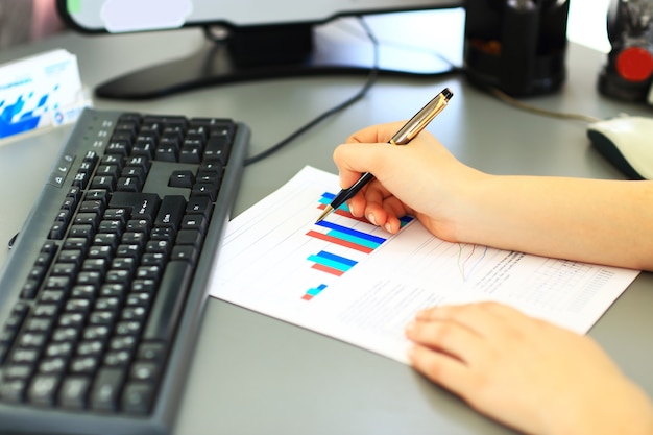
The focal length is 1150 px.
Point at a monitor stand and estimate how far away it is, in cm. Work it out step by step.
Location: (286, 57)
Endpoints: (98, 86), (461, 35)
Size in the image = sqrt((461 - 98)^2 + (86 - 35)^2) = 367 px
True size ≈ 29.5 cm
Distance = focal length * true size / size in the image = 1150 * 29.5 / 367 = 92.4 cm
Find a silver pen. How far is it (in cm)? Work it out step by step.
Location: (395, 140)
Endpoints: (315, 222), (450, 91)
Size in the image = sqrt((450 - 315)^2 + (222 - 91)^2) = 188 px
True size ≈ 11.5 cm
Distance = focal length * true size / size in the image = 1150 * 11.5 / 188 = 70.3 cm
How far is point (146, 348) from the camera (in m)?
0.58
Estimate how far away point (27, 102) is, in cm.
81.6
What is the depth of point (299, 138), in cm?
82.7
